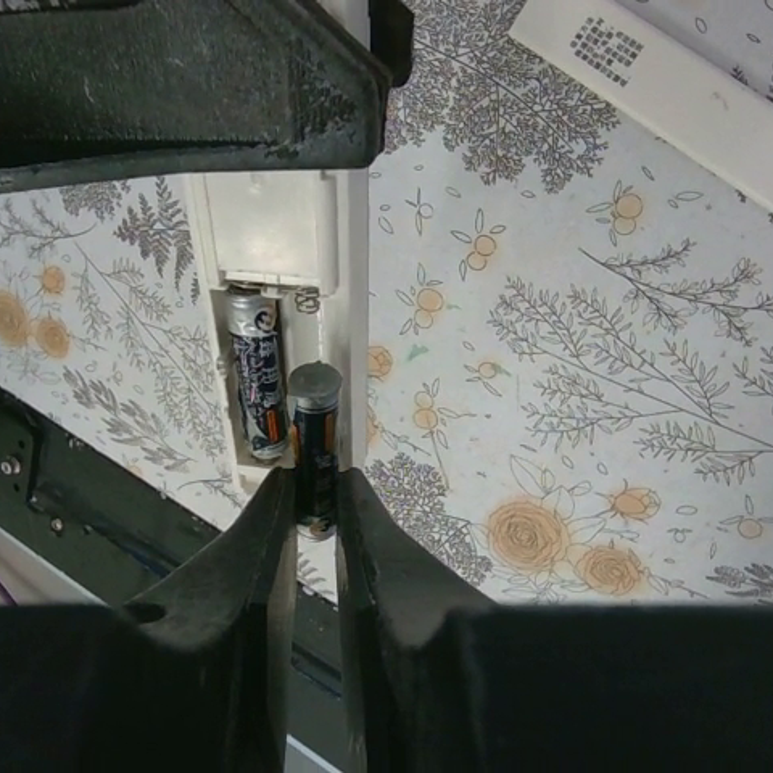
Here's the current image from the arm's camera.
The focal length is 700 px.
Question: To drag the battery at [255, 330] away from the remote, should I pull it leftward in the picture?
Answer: yes

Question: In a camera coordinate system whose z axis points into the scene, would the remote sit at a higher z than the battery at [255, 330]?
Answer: yes

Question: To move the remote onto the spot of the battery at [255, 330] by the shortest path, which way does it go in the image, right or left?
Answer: left

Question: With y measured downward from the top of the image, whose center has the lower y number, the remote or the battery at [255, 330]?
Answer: the remote

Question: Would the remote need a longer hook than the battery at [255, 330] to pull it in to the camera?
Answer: yes

